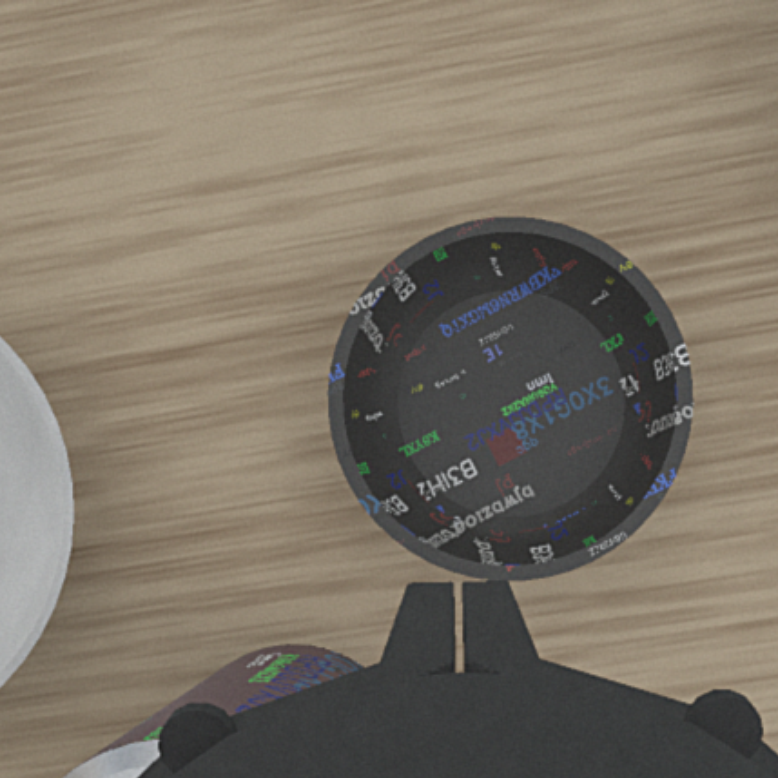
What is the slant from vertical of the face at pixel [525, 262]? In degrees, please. 32
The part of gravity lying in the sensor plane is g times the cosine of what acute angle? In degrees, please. 81
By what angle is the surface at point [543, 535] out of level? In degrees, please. 55
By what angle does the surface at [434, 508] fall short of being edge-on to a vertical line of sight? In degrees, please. 40
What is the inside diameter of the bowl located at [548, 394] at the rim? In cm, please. 9.0
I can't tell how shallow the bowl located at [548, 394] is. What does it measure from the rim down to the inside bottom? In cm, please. 2.6
